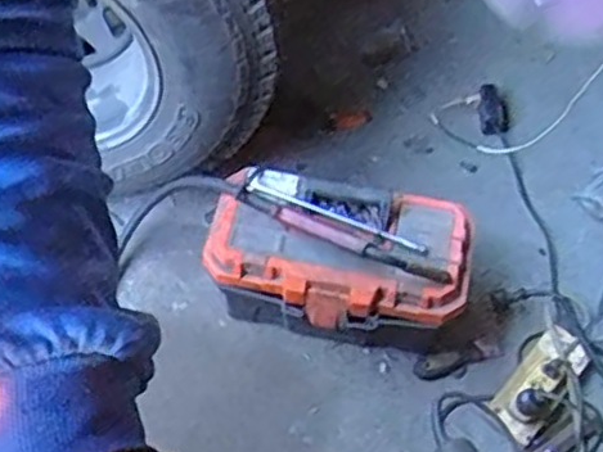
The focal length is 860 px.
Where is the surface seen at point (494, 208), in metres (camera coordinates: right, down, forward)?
(0.346, -0.028, 1.564)

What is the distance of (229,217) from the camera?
1.325 metres

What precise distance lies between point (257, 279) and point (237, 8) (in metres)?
0.381

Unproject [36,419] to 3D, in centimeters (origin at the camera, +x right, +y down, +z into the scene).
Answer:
(-7.8, 5.7, 24.5)

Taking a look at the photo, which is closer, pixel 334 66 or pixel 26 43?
pixel 26 43

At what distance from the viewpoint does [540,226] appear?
1.530m

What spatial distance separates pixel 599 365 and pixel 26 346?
130.8cm

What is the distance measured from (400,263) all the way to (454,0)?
28.18 inches

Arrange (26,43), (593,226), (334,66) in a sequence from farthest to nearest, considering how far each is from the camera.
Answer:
(334,66)
(593,226)
(26,43)

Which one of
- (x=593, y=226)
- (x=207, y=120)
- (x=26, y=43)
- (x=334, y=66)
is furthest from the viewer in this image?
(x=334, y=66)

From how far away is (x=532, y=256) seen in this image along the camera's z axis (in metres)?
1.522

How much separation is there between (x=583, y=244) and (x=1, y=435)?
1.393m

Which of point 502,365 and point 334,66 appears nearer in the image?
point 502,365

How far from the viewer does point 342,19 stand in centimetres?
178.7

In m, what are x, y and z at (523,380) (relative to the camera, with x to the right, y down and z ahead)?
(0.346, 0.243, 1.332)

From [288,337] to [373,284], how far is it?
23.6cm

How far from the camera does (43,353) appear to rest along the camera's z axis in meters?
0.249

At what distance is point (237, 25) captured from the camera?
1145mm

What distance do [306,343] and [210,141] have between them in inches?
14.39

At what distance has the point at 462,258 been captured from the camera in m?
1.274

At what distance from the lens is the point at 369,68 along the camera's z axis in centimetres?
174.8

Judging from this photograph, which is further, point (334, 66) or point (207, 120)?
point (334, 66)

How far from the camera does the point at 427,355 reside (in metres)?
1.411
